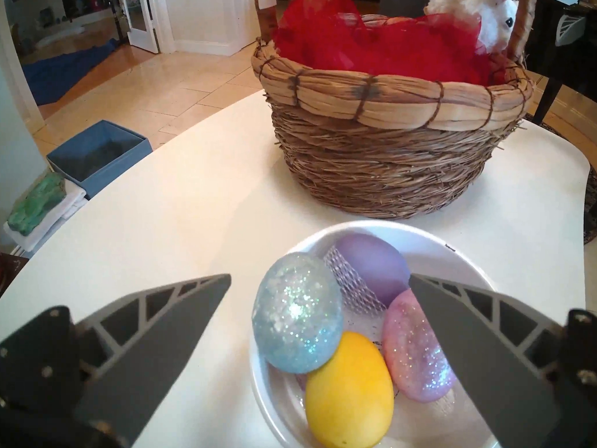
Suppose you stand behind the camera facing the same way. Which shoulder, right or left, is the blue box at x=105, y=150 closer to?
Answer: left
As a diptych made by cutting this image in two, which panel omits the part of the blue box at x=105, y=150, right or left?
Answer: right
